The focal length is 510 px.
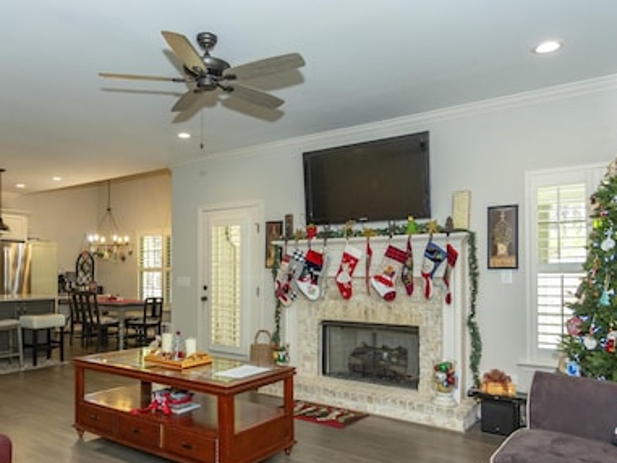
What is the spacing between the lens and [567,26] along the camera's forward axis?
11.1 ft

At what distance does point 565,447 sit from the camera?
7.94 ft

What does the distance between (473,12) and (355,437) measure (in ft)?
9.97

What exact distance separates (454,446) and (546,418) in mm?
1331

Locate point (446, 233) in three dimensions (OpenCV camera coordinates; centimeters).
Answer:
(119, 4, 468)

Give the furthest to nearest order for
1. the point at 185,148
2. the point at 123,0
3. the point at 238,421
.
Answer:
1. the point at 185,148
2. the point at 238,421
3. the point at 123,0

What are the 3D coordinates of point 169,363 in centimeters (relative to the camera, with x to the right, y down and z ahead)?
(-101, 95, 355)

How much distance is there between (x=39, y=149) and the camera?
19.5 ft

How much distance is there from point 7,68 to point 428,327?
13.2 feet

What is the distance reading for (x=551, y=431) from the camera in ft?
8.81

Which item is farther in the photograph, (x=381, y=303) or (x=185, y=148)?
(x=185, y=148)

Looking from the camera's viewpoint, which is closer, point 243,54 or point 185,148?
point 243,54

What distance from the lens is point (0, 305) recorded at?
6.60 metres

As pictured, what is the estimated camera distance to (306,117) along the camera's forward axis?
16.4 ft

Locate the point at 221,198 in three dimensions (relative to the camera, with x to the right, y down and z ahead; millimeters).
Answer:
(-1104, -403, 6358)

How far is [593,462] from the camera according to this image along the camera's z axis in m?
2.27

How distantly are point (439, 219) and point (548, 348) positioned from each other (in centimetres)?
143

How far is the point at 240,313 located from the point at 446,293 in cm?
250

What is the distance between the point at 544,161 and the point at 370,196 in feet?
4.94

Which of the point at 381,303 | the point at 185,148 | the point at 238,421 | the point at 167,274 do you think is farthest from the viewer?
the point at 167,274

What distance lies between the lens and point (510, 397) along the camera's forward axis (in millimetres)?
4150

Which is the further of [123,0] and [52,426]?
[52,426]

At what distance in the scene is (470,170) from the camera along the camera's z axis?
189 inches
